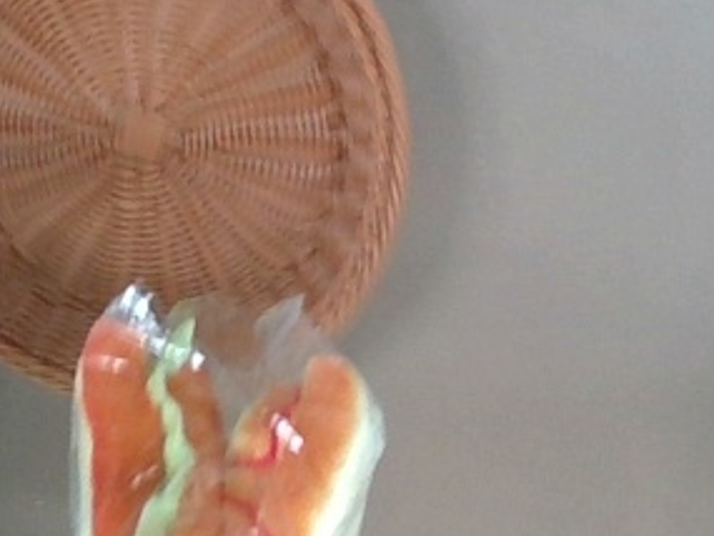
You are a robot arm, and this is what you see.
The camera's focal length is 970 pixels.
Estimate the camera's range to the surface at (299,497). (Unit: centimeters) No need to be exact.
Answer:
Its depth is about 15 cm.
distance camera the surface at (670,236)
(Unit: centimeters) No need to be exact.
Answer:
The camera is 55 cm from the surface at (670,236).
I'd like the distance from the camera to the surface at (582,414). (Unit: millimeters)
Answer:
About 573 mm.
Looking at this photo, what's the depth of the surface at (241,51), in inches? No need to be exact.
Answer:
Estimated at 21 in.
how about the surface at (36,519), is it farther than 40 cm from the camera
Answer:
Yes
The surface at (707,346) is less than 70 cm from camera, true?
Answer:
Yes
